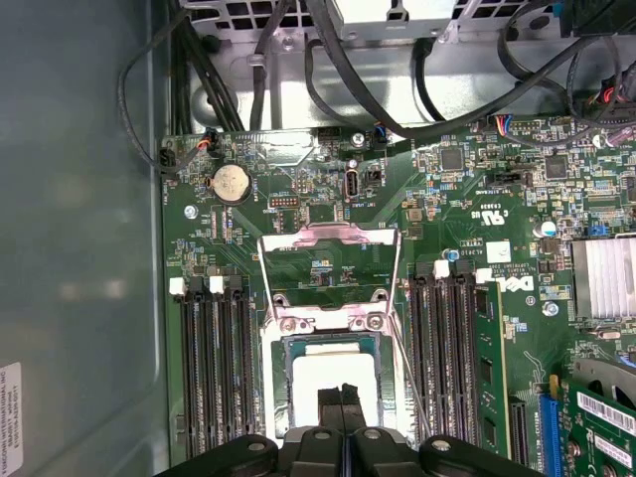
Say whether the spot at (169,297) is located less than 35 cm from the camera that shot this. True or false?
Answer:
true
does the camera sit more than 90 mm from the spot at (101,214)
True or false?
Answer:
true
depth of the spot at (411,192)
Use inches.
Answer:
Looks like 8.6 in.
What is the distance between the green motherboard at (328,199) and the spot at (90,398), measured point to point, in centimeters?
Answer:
The distance is about 14.3 cm.
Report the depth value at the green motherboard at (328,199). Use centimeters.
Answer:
21.9 cm, roughly.
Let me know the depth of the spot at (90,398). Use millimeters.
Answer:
Roughly 147 mm.
